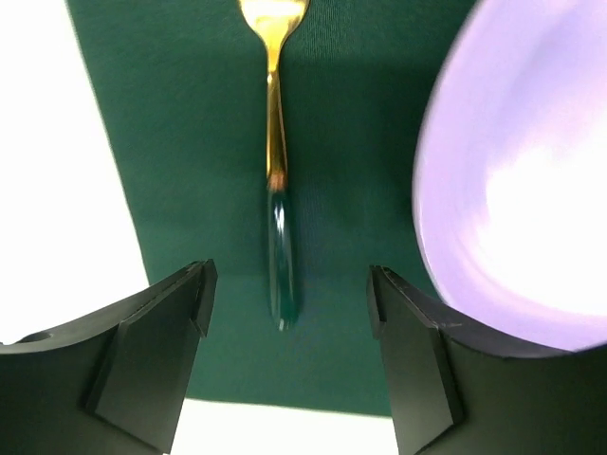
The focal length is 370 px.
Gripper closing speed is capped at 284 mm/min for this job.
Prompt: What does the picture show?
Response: Two black gripper fingers are over a dark green mat holding a gold utensil with a dark handle and part of a lilac dish, on a white surface.

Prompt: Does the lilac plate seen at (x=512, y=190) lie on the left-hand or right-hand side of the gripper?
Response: Right.

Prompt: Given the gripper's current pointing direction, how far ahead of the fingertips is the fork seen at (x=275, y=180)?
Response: About 2.8 cm.

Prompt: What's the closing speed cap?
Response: 284 mm/min

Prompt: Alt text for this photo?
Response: A gold utensil with a dark green handle lies beside a lilac dish on a dark green mat.

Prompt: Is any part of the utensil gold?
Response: Yes, its upper part.

